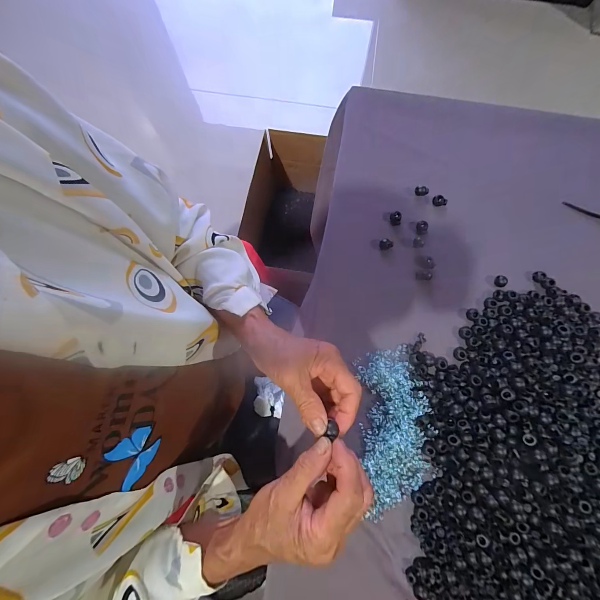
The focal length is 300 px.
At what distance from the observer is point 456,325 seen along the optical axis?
0.392 meters

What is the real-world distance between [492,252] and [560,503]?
0.354m

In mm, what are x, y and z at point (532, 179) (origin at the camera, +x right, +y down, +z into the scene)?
(361, -188, 443)

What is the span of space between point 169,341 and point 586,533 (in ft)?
1.527

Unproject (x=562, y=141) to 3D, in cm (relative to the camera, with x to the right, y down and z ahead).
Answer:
(38.4, -23.2, 41.4)

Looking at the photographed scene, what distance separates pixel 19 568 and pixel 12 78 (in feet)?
0.957

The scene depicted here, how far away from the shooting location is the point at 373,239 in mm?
420

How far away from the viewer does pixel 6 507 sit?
0.564 feet

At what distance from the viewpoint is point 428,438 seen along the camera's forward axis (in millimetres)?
355

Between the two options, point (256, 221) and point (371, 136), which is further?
point (256, 221)

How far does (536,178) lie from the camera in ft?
1.448

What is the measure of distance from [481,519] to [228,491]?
11.51 inches

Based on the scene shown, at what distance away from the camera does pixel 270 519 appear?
23.1cm

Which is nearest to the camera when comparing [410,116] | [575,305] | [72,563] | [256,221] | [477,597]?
[72,563]

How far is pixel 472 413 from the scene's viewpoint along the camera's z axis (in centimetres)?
34.4

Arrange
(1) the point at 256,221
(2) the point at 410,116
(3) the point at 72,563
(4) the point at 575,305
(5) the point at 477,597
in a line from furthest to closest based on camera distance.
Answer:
(1) the point at 256,221 → (2) the point at 410,116 → (4) the point at 575,305 → (5) the point at 477,597 → (3) the point at 72,563

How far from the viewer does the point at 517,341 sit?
36.2 centimetres

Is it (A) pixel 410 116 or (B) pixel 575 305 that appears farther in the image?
(A) pixel 410 116

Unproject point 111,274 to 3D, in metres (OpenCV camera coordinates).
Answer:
(-0.139, -0.019, 0.224)

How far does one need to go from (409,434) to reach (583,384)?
208 millimetres

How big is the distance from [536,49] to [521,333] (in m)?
1.827

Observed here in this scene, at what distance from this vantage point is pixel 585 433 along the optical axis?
31.8 centimetres

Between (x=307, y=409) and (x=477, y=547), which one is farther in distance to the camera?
(x=477, y=547)
